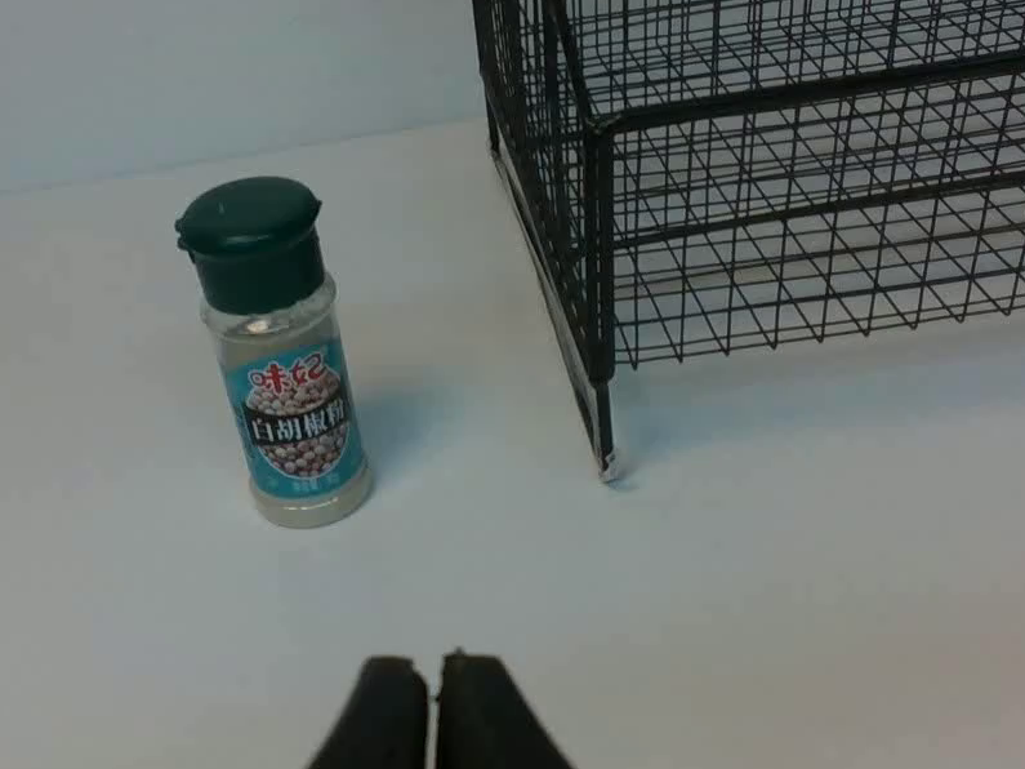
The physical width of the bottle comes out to 3.6 cm.
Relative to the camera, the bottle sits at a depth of 32.1 cm.
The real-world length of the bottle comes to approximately 10.6 cm.
